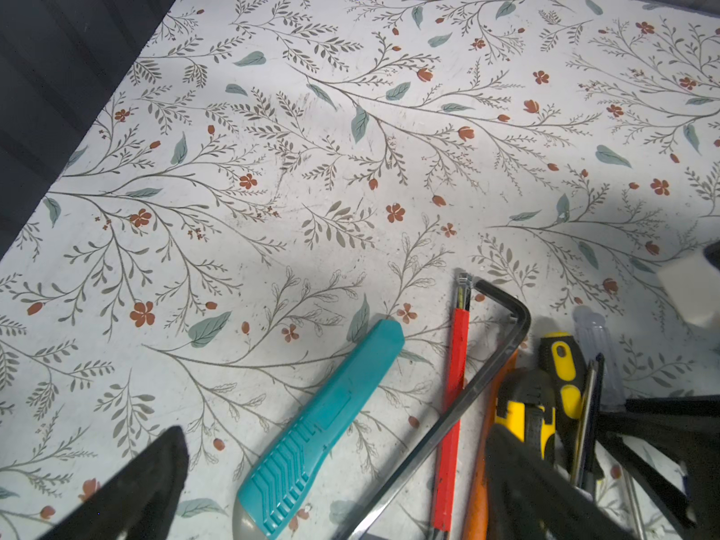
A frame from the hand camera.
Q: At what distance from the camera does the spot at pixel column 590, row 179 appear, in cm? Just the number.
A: 28.6
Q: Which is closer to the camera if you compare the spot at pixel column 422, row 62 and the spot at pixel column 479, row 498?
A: spot at pixel column 479, row 498
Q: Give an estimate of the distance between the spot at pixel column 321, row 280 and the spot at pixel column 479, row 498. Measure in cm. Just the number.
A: 16.5
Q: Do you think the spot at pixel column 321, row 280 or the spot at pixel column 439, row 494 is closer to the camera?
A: spot at pixel column 439, row 494
